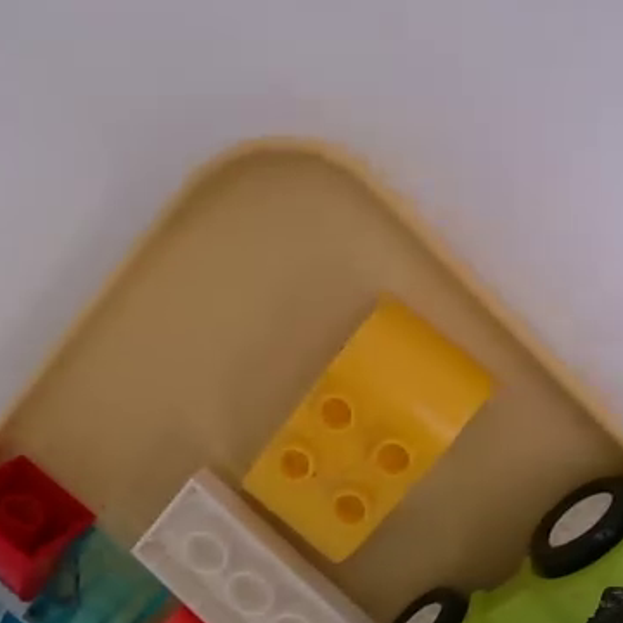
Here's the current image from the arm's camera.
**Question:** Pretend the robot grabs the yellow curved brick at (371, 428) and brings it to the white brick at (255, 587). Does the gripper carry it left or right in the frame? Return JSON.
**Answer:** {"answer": "left"}

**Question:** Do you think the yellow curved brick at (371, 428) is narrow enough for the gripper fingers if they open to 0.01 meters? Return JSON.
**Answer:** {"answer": false}

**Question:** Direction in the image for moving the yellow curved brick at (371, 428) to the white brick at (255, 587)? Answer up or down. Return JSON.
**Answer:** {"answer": "down"}

